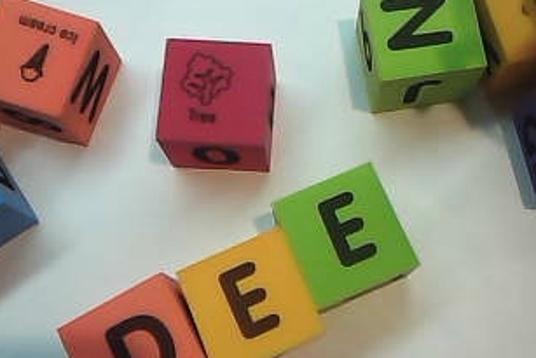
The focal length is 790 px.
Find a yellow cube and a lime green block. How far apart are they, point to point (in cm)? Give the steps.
Yellow cube: pixel (248, 299), depth ≈ 34.0 cm
Lime green block: pixel (350, 243), depth ≈ 34.6 cm
Gap across the image ≈ 5.0 cm
Depth gap = 34.6 - 34.0 = 0.6 cm
Straight-line distance = √(gap across the image² + depth gap²) = √(5.0² + 0.6²) = 5.0 cm
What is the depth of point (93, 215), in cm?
40.3
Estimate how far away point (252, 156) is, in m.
0.38
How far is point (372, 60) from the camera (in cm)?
38.1
